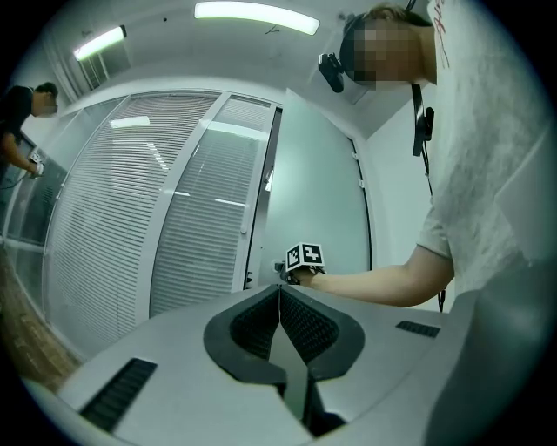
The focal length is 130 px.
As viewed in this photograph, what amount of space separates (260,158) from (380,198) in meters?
1.11

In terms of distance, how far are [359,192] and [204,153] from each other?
1.16 metres

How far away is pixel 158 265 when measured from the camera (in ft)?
1.58

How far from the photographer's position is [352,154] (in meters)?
1.11

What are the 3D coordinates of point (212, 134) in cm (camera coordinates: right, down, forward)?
(-43.3, -57.3, 72.5)

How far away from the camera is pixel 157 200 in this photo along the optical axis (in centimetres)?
53.8

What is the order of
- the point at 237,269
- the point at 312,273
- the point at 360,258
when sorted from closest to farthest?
the point at 312,273 < the point at 237,269 < the point at 360,258

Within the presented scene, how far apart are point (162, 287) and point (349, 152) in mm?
1709

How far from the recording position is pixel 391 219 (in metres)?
0.93

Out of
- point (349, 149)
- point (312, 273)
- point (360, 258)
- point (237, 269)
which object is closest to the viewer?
point (312, 273)

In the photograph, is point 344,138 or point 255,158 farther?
point 344,138

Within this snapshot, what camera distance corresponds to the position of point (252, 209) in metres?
0.67

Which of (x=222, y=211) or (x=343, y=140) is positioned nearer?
(x=222, y=211)

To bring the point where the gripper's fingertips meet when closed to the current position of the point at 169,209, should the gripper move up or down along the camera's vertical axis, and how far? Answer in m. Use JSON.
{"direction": "up", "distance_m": 0.112}

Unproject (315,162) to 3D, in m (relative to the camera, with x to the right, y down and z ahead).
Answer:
(0.268, -0.424, 0.884)

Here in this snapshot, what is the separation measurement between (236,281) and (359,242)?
83.2 cm

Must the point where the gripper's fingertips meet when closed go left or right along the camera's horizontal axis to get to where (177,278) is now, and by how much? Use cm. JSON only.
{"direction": "left", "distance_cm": 47.4}

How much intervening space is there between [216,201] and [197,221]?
0.456 feet

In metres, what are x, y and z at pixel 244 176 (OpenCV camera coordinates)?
(-0.189, -0.253, 0.710)

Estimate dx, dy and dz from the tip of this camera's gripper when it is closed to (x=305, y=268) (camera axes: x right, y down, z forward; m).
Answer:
(0.068, 0.078, 0.235)

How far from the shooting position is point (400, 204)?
0.86 metres

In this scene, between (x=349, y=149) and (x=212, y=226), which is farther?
(x=349, y=149)

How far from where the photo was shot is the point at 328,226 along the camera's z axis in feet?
2.57

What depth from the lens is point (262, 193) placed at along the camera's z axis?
0.71 meters

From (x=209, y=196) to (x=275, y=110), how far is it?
0.96m

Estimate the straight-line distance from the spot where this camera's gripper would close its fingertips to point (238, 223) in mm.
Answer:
565

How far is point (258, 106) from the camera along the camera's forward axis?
911 mm
